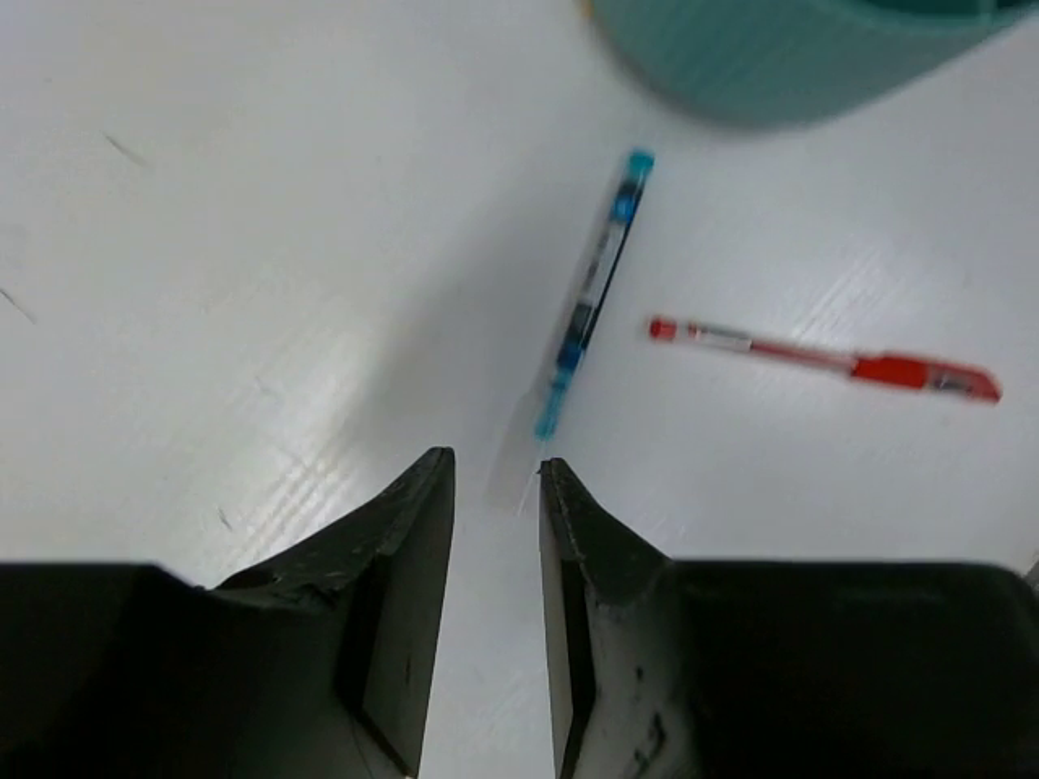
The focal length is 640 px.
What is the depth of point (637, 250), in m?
0.242
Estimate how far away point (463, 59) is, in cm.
23.0
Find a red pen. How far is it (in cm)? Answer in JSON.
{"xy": [906, 372], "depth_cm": 25.9}
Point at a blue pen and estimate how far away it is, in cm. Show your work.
Pixel: (640, 163)
Edge pixels: (540, 439), (644, 151)
Apparent size = √((644 − 540)² + (439 − 151)²) = 306 px
True size ≈ 11.4 cm
Depth = focal length × true size ÷ apparent size = 640 × 11.4 ÷ 306 = 23.8 cm
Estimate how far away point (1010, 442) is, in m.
0.269
